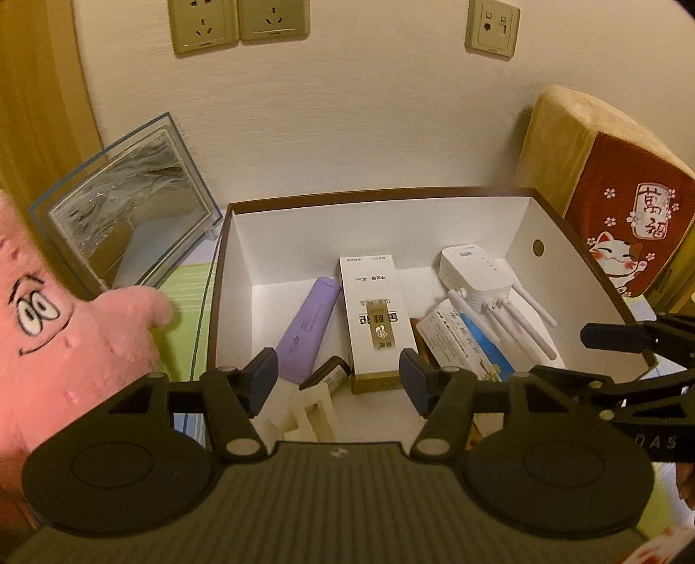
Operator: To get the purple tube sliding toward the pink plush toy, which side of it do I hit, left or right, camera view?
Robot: right
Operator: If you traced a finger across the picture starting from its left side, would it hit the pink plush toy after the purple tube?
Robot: no
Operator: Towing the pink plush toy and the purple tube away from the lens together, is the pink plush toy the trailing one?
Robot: yes
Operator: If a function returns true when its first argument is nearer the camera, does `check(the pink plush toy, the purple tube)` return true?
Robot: yes
